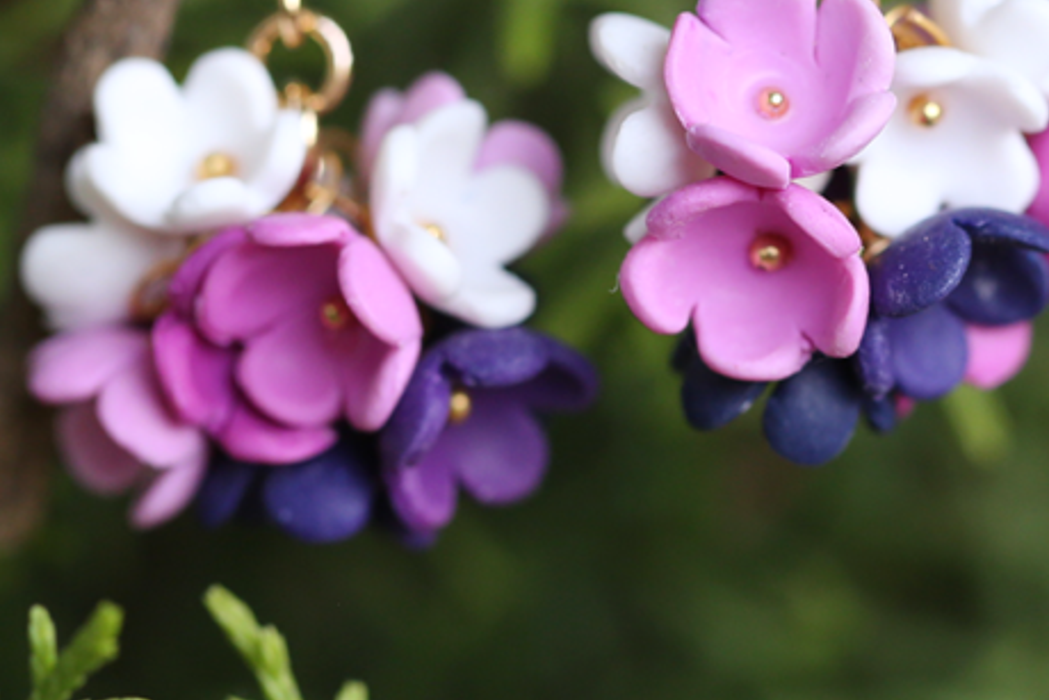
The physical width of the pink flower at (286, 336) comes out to 14 mm.
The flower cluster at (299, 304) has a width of 32 mm.
